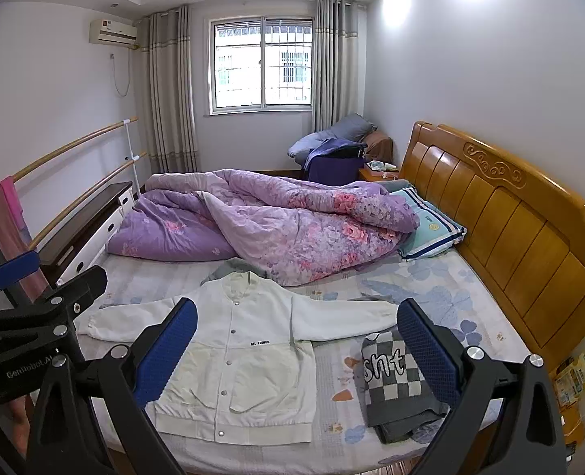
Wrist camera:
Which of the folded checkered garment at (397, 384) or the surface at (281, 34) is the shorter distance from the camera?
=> Closer: the folded checkered garment at (397, 384)
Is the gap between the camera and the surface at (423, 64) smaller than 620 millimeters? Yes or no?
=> no
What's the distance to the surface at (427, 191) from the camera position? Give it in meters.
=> Estimated at 1.168 meters.
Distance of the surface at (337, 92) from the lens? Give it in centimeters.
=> Around 233.4 centimeters.
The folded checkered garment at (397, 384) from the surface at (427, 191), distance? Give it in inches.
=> Somewhere around 40.8 inches.
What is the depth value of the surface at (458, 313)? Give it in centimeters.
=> Close to 65.2 centimeters.
